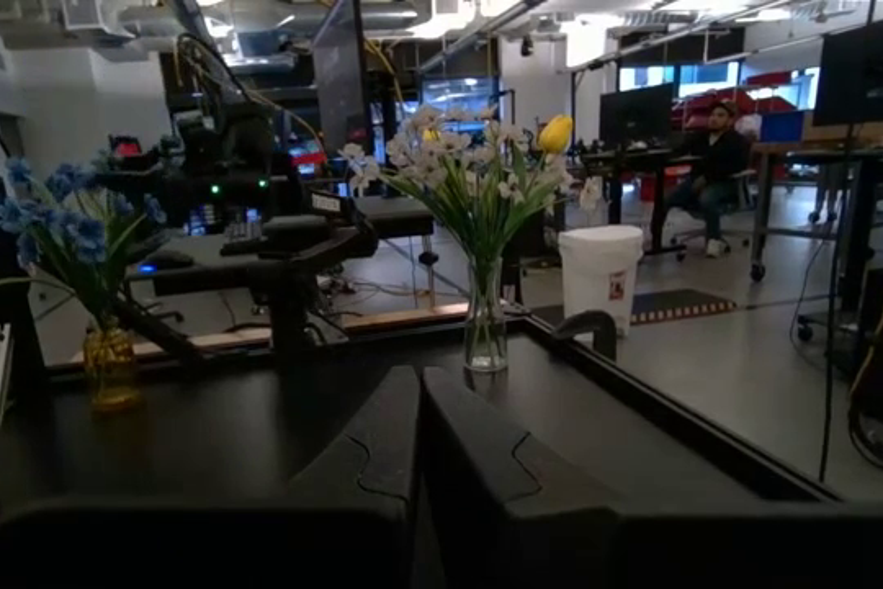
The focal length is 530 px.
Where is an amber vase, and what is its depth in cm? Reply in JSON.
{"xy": [110, 362], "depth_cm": 65.3}
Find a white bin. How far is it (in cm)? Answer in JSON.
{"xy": [600, 251], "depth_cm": 278.2}
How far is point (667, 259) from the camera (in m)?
4.52
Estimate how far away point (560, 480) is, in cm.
6.1
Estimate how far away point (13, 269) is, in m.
0.68
